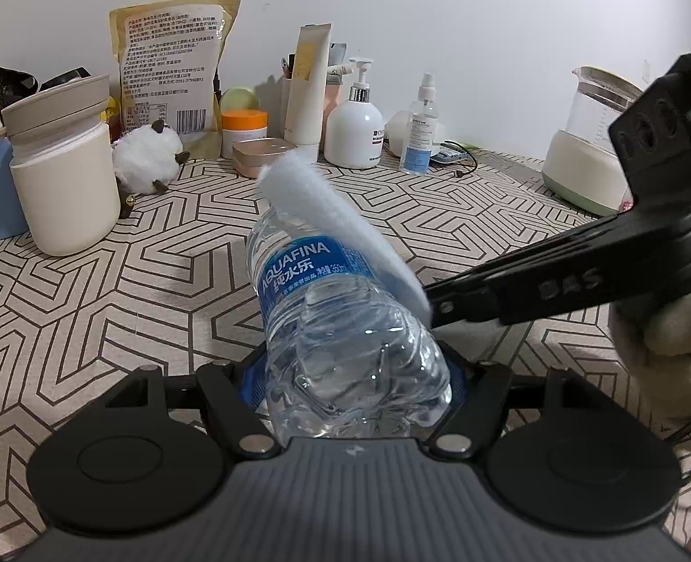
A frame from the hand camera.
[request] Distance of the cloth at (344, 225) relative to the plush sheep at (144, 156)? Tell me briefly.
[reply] Around 0.255 metres, point to point.
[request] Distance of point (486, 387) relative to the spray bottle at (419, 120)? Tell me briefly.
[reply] Around 0.370 metres, point to point.
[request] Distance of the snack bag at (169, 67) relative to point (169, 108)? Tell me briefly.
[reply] Around 0.054 metres, point to point.
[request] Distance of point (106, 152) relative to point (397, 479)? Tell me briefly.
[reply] Around 0.285 metres, point to point.
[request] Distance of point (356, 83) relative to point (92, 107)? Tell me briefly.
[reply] Around 0.301 metres, point to point.
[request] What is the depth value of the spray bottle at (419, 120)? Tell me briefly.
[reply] Around 0.371 metres.
